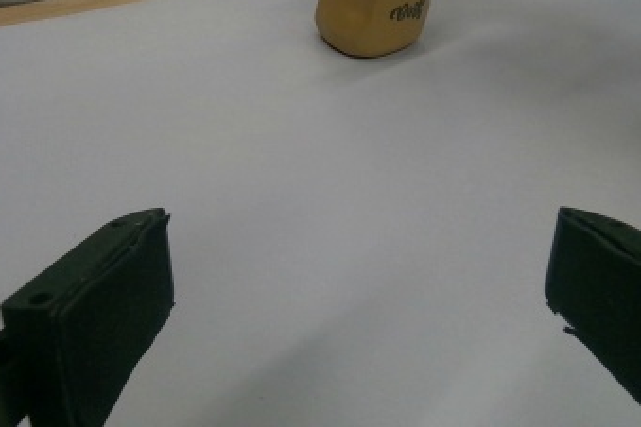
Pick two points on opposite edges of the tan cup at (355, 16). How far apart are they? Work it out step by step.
True size ≈ 8.2 cm
Edges: (314, 16), (426, 16)
Size in pixels = 426 - 314 = 112 px
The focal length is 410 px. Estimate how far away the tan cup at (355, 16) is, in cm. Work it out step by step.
Distance = focal length · true size / size in pixels = 410 · 8.2 / 112 = 30.0 cm
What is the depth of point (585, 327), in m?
0.08
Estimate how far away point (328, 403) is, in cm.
13.6
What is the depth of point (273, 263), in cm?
17.3
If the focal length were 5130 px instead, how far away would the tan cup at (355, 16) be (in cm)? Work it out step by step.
Distance = focal length · true size / size in pixels = 5130 · 8.2 / 112 = 375.6 cm
